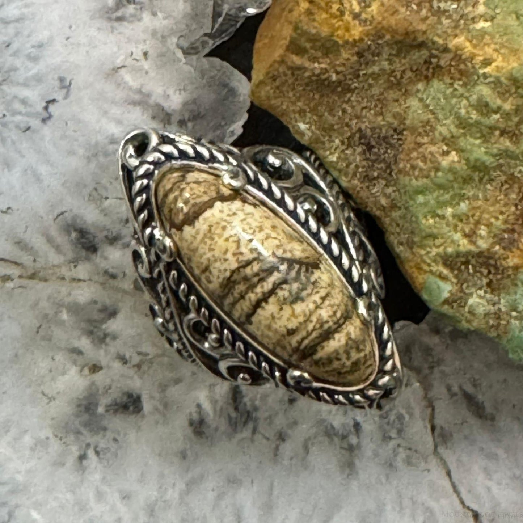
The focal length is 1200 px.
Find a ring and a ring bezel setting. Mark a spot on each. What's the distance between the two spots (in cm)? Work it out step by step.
Ring: pixel (259, 269), depth ≈ 8.5 cm
Ring bezel setting: pixel (291, 204), depth ≈ 8.8 cm
Offset across the image ≈ 0.5 cm
Depth offset = 8.8 − 8.5 = 0.3 cm
Total distance = √(offset across the image² + depth offset²) = √(0.5² + 0.3²) = 0.6 cm
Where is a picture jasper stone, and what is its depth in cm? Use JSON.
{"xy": [267, 277], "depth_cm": 8.5}
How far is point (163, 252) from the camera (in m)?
0.087
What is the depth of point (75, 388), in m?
0.097
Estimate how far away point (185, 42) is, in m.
0.099
